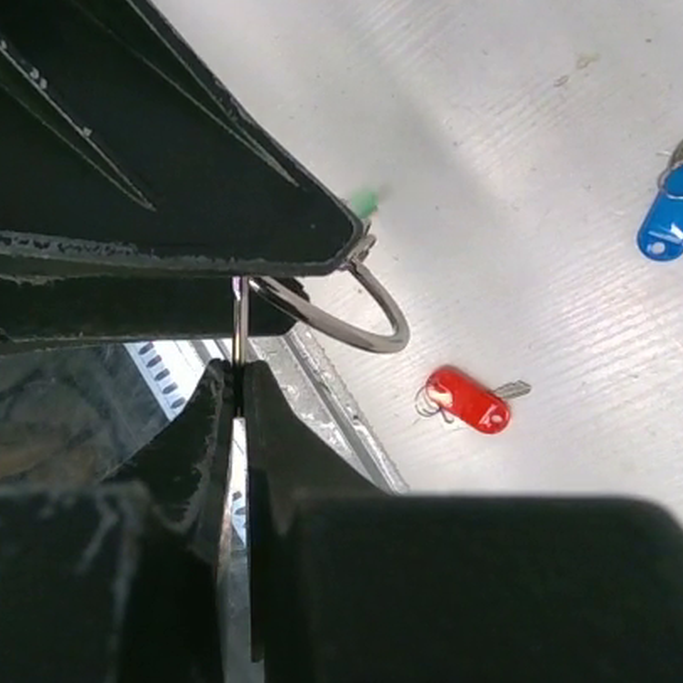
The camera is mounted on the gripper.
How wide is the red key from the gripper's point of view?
23 millimeters

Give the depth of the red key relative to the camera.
368 millimeters

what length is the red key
49 millimeters

